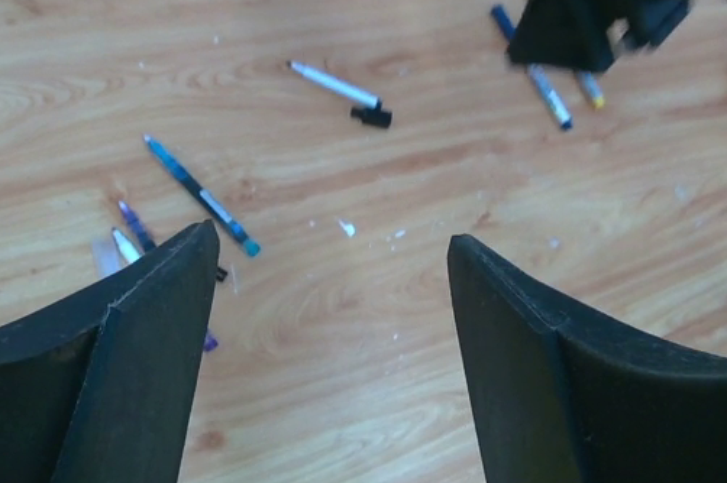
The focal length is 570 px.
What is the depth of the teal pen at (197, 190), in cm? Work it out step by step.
Actual size ≈ 12.1 cm
Opposite edges: (144, 135), (257, 254)
Apparent size = √((257 − 144)² + (254 − 135)²) = 164 px
Depth = focal length × actual size ÷ apparent size = 570 × 12.1 ÷ 164 = 42.1 cm
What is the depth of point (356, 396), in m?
0.39
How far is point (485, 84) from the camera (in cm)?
52.4
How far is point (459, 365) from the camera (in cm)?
41.3
